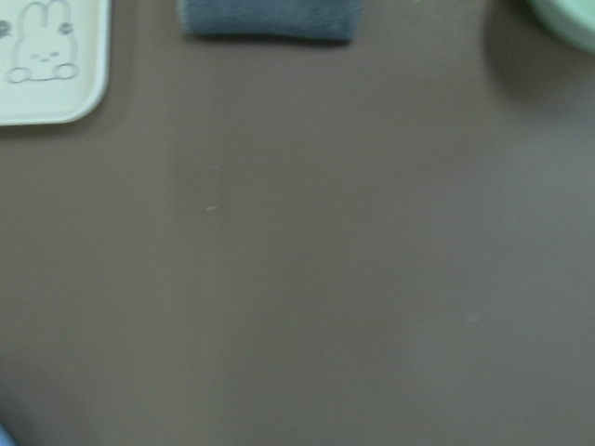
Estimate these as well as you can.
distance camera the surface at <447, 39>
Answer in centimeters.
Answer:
28.3 centimeters.
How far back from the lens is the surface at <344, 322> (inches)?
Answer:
11.3 inches.
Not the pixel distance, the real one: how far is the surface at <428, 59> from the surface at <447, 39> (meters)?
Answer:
0.018 meters.
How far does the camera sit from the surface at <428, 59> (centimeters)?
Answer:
28.4 centimeters.
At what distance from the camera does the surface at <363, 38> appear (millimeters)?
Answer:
291 millimeters.
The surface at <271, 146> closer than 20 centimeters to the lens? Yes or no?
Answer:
No.
